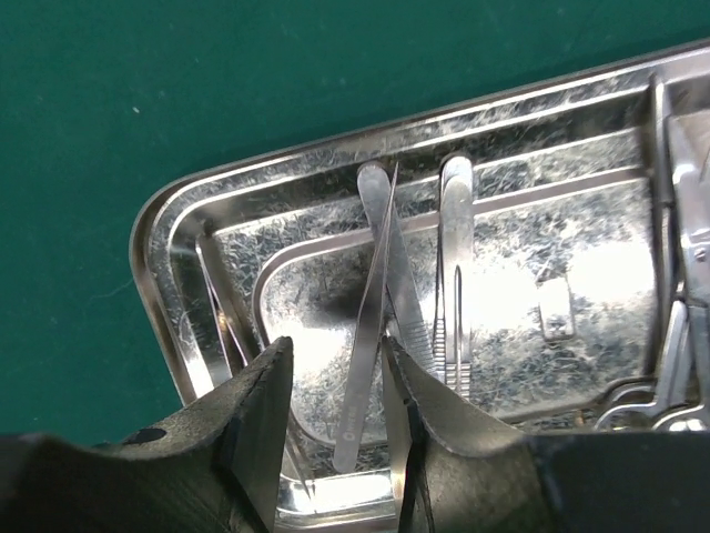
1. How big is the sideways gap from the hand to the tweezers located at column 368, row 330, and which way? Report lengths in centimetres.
1.1 cm right.
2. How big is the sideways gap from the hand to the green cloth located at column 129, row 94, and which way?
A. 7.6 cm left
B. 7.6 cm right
A.
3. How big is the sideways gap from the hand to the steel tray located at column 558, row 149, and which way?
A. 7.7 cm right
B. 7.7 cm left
A.
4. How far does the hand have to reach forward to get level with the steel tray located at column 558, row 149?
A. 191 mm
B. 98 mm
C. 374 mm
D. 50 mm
D.
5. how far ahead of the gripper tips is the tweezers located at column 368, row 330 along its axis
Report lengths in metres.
0.016 m.
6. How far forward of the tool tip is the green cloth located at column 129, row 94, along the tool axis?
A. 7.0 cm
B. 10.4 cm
A.
